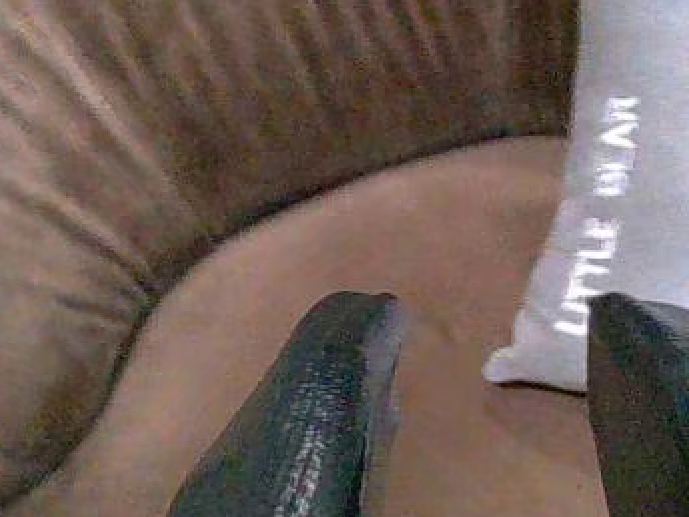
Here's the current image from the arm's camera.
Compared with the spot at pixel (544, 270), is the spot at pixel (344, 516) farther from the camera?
No
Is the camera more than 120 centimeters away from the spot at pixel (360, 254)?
No
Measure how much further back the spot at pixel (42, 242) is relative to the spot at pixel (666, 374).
Around 54.7 centimeters, I think.
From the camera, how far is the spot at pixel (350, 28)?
Close to 68.4 centimeters.
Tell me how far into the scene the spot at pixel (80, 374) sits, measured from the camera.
I'd say 64.2 centimeters.
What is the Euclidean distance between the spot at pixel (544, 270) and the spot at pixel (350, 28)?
Roughly 29.5 centimeters in a straight line.
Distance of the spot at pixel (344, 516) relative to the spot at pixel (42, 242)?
The distance is about 60.1 centimeters.
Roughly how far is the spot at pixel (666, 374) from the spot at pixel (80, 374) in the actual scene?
roughly 61.8 centimeters
